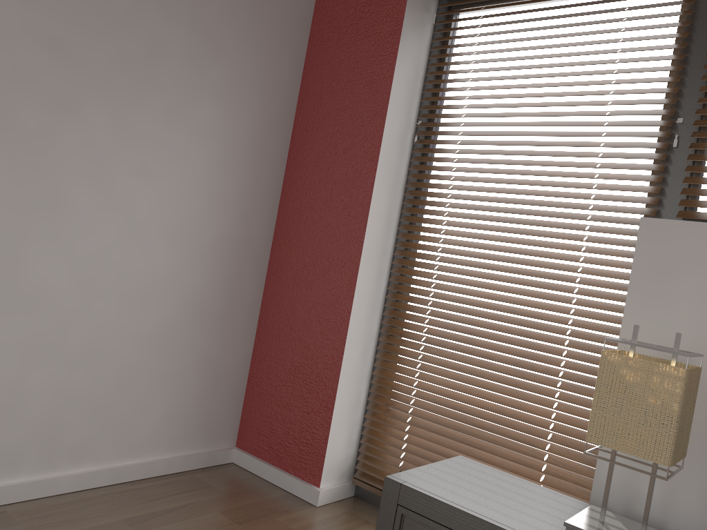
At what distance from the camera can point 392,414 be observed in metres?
2.40

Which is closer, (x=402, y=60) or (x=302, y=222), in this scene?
(x=402, y=60)

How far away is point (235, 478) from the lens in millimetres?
2472

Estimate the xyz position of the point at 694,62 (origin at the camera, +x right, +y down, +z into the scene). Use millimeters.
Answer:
(1059, -630, 1904)

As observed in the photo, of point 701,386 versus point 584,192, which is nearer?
point 701,386

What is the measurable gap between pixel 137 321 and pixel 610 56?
1903 millimetres

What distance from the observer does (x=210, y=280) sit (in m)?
2.44

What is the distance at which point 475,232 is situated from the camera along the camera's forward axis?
2.29 m

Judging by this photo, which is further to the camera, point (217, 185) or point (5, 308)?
point (217, 185)

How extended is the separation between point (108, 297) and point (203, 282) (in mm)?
399

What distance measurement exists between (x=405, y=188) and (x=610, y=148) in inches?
31.6

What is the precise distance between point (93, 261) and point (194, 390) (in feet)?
2.28

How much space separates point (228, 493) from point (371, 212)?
1.20 meters

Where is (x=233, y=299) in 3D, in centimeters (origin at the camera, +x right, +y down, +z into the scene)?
(-50, 14, 255)

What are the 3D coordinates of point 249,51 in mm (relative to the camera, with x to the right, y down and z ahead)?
(-413, -850, 2434)

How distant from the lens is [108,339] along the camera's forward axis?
2.14 meters

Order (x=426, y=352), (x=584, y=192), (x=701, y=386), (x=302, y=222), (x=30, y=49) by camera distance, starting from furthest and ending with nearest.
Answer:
(x=302, y=222) > (x=426, y=352) > (x=584, y=192) > (x=30, y=49) > (x=701, y=386)

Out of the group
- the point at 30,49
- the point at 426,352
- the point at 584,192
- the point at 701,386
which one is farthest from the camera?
the point at 426,352

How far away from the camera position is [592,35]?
2.14 m

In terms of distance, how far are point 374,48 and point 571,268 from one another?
115 cm

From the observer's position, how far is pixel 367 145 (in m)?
2.40

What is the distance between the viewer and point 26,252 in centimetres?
188

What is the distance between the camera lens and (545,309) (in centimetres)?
206
